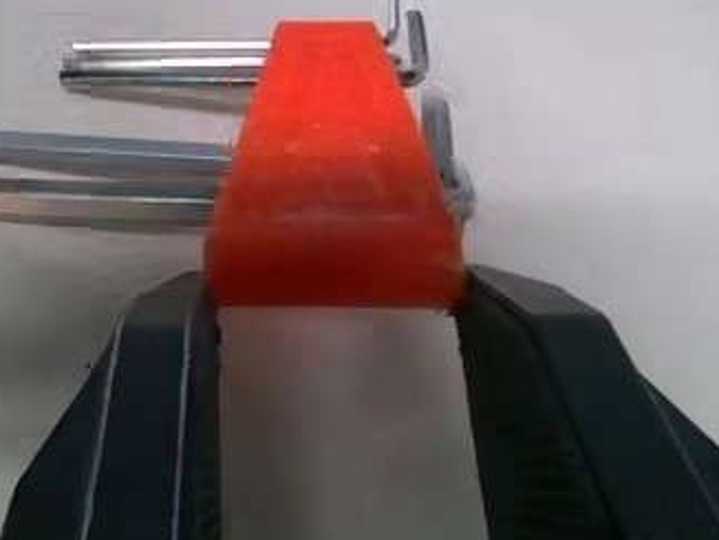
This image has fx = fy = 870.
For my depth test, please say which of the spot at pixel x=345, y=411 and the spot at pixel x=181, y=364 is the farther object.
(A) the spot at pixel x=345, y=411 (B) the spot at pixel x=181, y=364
(A) the spot at pixel x=345, y=411
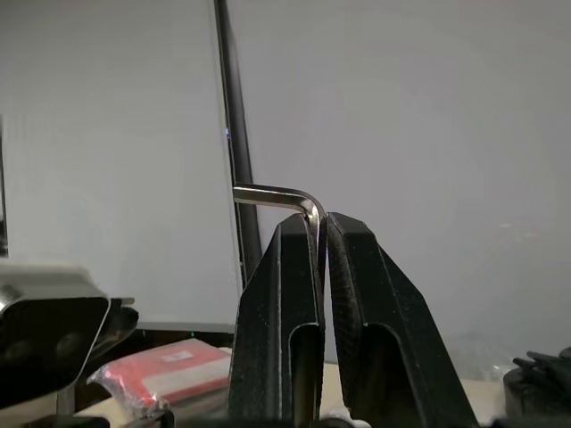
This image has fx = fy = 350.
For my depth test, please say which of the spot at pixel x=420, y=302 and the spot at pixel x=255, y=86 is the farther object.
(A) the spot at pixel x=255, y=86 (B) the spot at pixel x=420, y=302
(A) the spot at pixel x=255, y=86
